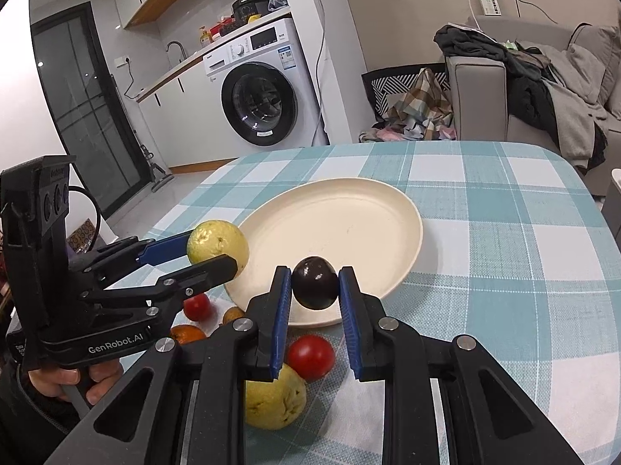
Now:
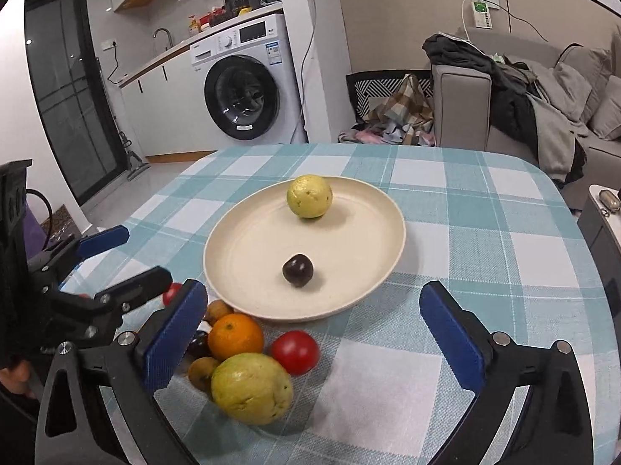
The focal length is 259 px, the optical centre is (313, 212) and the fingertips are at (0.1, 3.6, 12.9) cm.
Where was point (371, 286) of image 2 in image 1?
[388, 288]
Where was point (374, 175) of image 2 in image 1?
[392, 173]
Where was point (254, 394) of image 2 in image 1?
[265, 399]
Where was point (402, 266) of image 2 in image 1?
[420, 266]
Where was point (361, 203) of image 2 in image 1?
[377, 203]
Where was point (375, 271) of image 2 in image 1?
[392, 272]
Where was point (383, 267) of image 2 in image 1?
[401, 267]
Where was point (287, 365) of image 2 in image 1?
[301, 370]
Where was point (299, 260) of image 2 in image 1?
[314, 263]
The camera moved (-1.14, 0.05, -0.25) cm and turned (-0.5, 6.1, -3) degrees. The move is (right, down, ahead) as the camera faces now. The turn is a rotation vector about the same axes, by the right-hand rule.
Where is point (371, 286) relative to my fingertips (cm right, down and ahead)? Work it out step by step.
Match in image 1: (388, 288)
Lens distortion: too large to triangulate
Depth ≈ 19.5 cm
Right of the camera ≈ 4.5 cm
Down from the camera ≈ 5.9 cm
From the fingertips = (right, down, depth) - fingertips = (4.5, 5.9, 19.5) - (0.1, 3.6, 12.9) = (4.4, 2.3, 6.6) cm
If I closed now, would that point be between the fingertips? no
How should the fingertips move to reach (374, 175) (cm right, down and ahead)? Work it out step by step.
Match in image 1: (392, 173)
Lens distortion: small
With the camera's turn undone = (392, 173) rotated by (0.5, -6.1, 3) degrees = (365, 175)
Disparity in x = 365 - 374 = -9 px, too small to triangulate
Depth ≈ 35.4 cm
Right of the camera ≈ 8.6 cm
Down from the camera ≈ -5.3 cm
From the fingertips = (right, down, depth) - fingertips = (8.6, -5.3, 35.4) - (0.1, 3.6, 12.9) = (8.5, -8.9, 22.5) cm
If I closed now, would that point be between the fingertips? no
